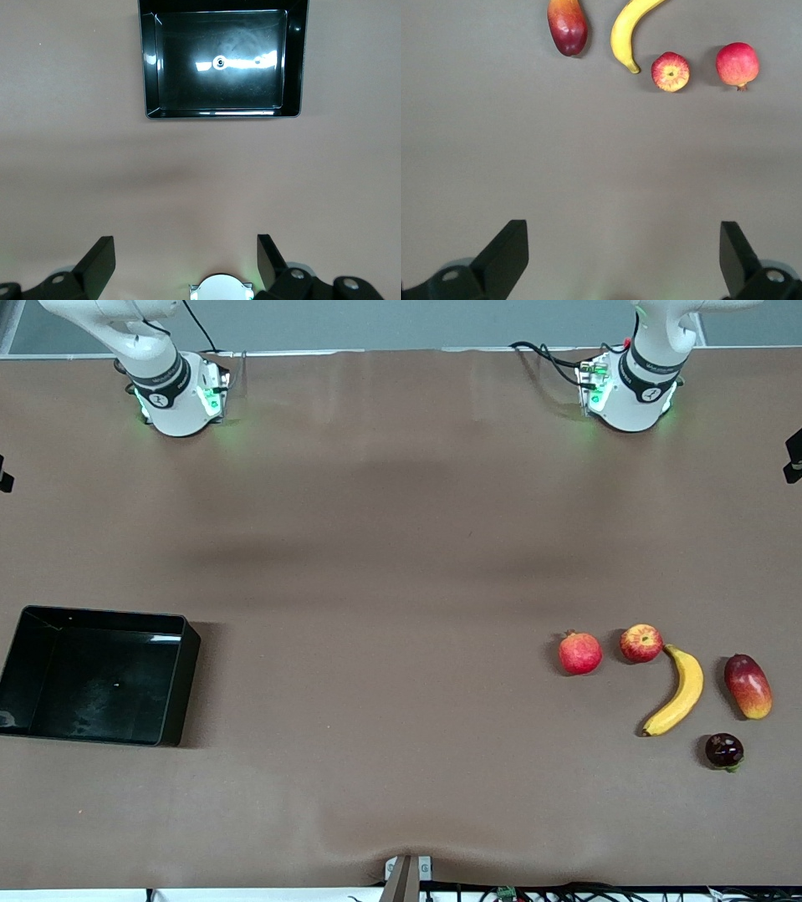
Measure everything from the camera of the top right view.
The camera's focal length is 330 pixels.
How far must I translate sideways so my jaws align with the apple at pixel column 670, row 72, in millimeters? The sideways correction needed to align the end effector with the apple at pixel column 670, row 72 is 56 mm to the right.
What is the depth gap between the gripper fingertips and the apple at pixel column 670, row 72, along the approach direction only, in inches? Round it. Only counting the approach direction, the apple at pixel column 670, row 72 is forward of the fingertip plane by 17 in.
